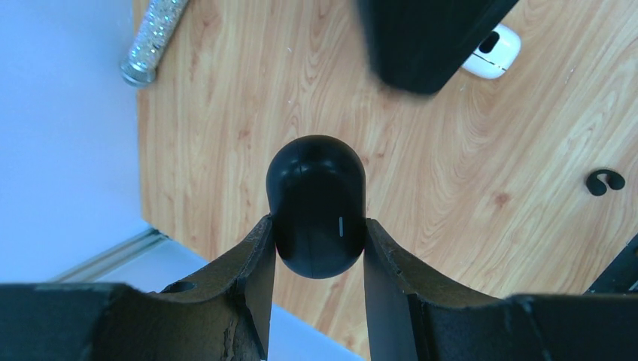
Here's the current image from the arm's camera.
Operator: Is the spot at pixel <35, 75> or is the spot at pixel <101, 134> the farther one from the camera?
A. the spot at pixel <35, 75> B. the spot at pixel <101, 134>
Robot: B.
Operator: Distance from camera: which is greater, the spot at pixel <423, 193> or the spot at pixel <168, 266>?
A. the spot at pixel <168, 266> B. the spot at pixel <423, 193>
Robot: A.
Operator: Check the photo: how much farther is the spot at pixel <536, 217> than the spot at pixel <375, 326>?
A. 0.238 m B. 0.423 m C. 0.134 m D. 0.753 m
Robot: A.
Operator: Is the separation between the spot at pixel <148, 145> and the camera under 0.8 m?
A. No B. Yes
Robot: B.
